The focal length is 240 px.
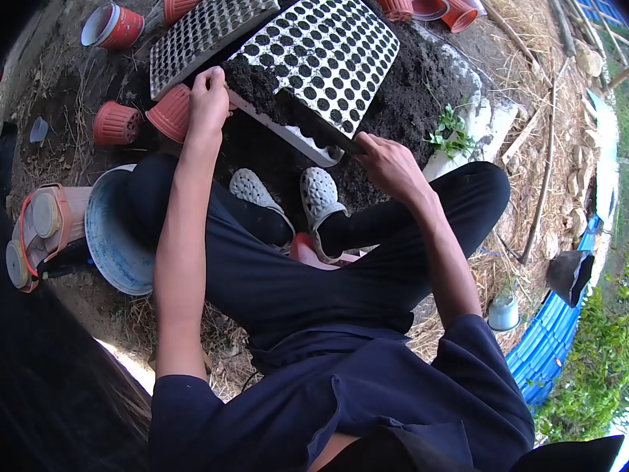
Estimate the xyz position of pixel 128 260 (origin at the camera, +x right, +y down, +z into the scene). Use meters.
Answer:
(-0.529, 0.065, 0.534)

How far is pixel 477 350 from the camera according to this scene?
9.57 inches

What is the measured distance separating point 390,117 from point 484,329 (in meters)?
0.601

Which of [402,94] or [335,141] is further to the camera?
[402,94]

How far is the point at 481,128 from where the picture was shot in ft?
2.338

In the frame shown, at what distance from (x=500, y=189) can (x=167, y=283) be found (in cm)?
59.8

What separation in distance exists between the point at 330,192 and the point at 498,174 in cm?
45.8

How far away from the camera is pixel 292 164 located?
2.365 ft

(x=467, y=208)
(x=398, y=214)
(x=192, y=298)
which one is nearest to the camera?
(x=192, y=298)

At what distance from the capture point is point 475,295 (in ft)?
1.139

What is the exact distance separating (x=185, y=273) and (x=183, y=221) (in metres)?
0.066

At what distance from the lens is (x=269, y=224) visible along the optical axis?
61.8 cm

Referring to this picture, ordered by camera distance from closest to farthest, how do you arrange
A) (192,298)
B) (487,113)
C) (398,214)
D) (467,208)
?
1. (192,298)
2. (467,208)
3. (398,214)
4. (487,113)

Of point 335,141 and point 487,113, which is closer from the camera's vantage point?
point 335,141

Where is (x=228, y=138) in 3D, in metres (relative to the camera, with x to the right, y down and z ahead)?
(-0.273, -0.307, 0.688)

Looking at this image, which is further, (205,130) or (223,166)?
(223,166)

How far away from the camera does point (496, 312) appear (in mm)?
916

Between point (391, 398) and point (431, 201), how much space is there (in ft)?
0.977

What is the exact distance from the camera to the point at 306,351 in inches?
16.18

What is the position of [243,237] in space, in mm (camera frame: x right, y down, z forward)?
(-121, 3, 399)

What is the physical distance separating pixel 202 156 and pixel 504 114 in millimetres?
1124

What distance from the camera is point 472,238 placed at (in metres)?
0.414

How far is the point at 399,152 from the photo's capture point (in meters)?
0.372
